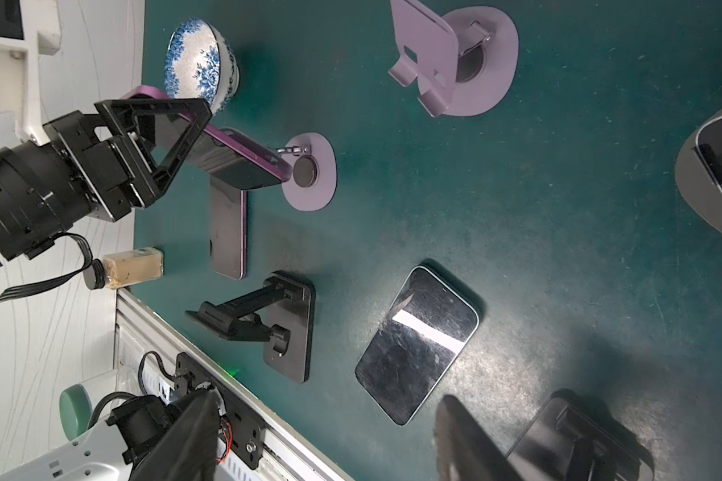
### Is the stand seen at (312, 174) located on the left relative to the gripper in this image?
yes

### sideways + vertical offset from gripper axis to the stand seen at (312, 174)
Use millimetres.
left: 10 millimetres, down: 79 millimetres

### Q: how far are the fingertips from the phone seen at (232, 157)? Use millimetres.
about 260 millimetres

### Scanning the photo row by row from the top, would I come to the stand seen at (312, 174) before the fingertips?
yes

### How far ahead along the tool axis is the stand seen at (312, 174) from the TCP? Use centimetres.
about 33.7 centimetres

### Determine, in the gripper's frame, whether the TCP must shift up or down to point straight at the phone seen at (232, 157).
down

